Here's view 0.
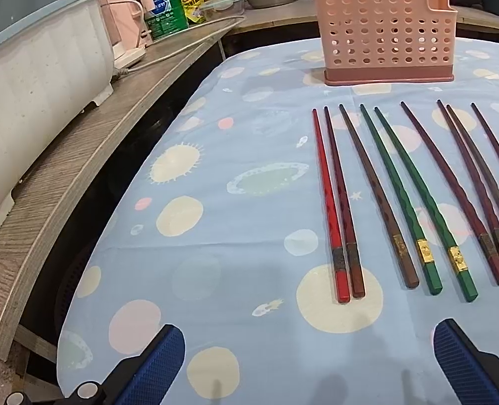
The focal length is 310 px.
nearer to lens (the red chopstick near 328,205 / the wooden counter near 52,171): the red chopstick
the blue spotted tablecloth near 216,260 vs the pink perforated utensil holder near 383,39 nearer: the blue spotted tablecloth
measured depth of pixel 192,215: 27.1 cm
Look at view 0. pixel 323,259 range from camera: 20.0 cm
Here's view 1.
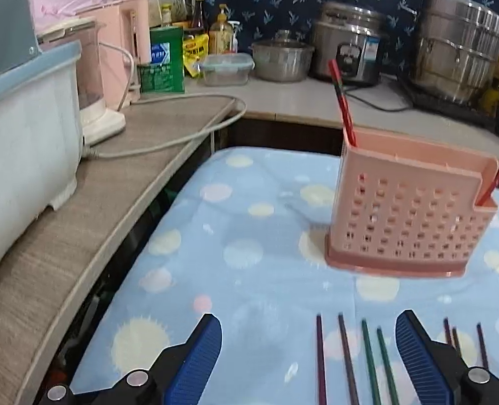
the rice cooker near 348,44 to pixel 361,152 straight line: 68.8 cm
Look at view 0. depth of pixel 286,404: 13.9 cm
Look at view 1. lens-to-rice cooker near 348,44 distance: 76.9 cm
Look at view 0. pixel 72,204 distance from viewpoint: 25.9 cm
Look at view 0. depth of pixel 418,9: 27.7 cm
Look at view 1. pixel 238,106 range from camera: 60.6 cm
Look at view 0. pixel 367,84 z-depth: 35.7 cm
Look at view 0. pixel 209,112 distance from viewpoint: 41.4 cm
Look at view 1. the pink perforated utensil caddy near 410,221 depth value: 27.7 cm
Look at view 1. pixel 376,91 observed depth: 84.4 cm
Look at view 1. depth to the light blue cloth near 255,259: 34.7 cm
